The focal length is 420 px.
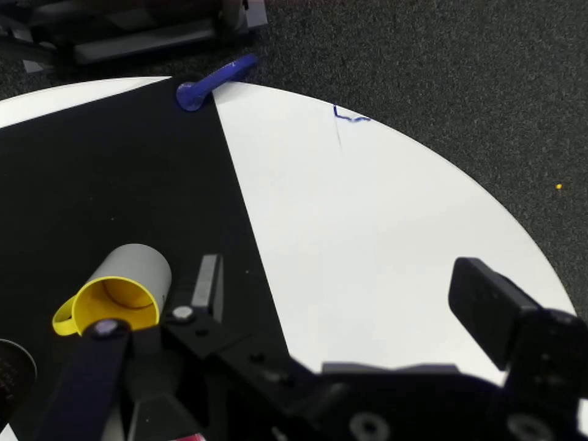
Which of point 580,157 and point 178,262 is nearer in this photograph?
point 178,262

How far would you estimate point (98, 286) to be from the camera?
17.52 inches

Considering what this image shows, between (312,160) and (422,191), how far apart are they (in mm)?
132

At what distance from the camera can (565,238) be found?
4.646 feet

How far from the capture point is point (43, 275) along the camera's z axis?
460 mm

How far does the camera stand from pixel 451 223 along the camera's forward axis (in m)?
0.512

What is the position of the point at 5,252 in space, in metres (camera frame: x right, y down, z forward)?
(-0.327, 0.037, 0.447)

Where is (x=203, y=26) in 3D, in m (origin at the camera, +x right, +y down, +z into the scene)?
(-0.241, -0.517, 1.095)

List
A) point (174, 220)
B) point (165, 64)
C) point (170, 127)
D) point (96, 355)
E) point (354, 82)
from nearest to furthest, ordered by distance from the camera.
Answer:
point (96, 355)
point (170, 127)
point (174, 220)
point (165, 64)
point (354, 82)

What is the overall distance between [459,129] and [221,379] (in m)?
1.319

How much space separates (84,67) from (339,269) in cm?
96.1

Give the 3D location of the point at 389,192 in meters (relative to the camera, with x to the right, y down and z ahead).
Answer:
(0.107, -0.032, 0.490)

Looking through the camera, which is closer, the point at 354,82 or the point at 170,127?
the point at 170,127

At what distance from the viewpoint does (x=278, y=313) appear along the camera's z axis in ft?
1.691

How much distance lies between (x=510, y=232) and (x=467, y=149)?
0.846m

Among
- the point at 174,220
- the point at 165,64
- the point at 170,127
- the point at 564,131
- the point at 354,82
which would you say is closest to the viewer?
the point at 170,127

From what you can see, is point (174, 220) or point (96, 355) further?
point (174, 220)

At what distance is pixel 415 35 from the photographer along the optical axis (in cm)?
119.1

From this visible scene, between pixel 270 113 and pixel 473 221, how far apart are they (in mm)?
270

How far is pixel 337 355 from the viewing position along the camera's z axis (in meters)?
0.543

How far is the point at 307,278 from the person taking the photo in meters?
0.507

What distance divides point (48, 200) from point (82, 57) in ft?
2.612

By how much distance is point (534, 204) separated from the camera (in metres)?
1.373
